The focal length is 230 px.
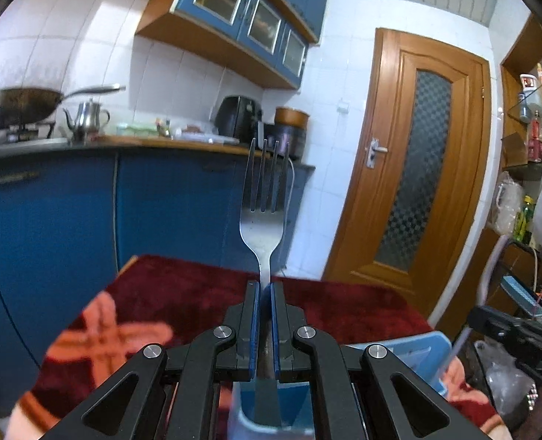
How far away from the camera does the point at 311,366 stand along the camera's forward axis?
6.4 centimetres

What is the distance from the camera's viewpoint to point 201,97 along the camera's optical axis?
1.114m

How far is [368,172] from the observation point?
1221 mm

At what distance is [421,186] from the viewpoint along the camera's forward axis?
1.116 m

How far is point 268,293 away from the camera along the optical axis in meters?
0.113

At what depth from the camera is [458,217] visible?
3.370ft

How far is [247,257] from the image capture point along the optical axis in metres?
1.145

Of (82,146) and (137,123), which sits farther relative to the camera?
(137,123)

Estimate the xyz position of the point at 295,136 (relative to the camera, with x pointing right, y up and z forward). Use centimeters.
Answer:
(14.8, 49.8, 130.0)

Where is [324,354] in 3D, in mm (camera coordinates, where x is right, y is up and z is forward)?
(18, -44, 65)

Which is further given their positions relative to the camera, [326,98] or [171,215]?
[326,98]

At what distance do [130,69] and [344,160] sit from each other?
51.58 inches

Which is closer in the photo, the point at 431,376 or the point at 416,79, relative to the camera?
the point at 431,376

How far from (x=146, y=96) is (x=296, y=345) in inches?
45.56

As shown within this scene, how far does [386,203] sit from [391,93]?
675 mm

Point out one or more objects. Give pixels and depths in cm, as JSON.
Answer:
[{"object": "fork", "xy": [263, 215], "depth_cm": 13.5}]

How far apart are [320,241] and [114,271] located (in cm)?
128.3

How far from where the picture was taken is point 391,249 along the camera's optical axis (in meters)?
1.260
